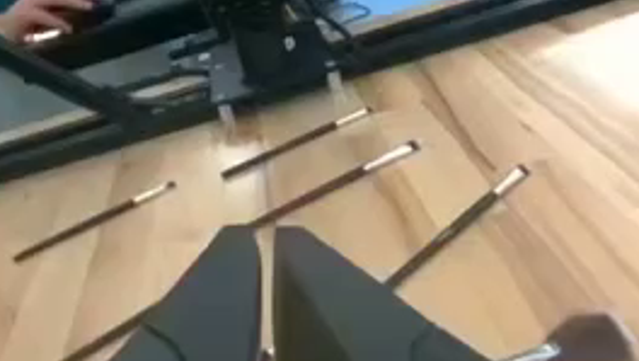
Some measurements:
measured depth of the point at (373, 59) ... 75.5 cm
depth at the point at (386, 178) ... 55.4 cm
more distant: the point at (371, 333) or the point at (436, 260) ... the point at (436, 260)
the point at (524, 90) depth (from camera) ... 62.9 cm
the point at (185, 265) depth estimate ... 51.4 cm
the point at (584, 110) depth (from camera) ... 57.4 cm
